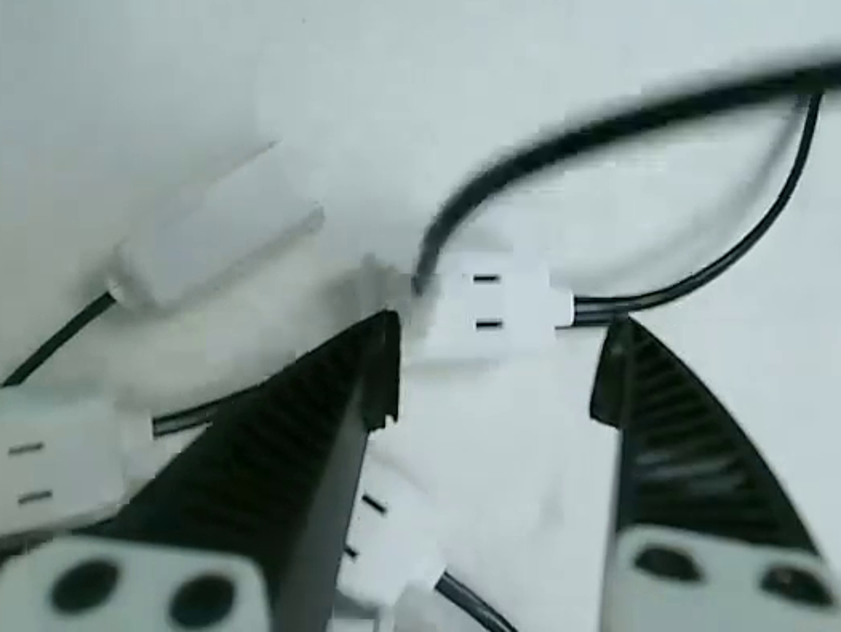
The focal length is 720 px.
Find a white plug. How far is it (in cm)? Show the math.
Position in the image: (253, 212)
Opposite edges: (110, 291), (298, 185)
Span in pixels = sqrt((298 - 110)**2 + (291 - 185)**2) = 216 px
Real span ~ 5.0 cm
Distance = focal length * real span / span in pixels = 720 * 5.0 / 216 = 16.7 cm
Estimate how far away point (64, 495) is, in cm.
15.8
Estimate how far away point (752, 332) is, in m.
0.22
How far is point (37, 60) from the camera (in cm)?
20.0
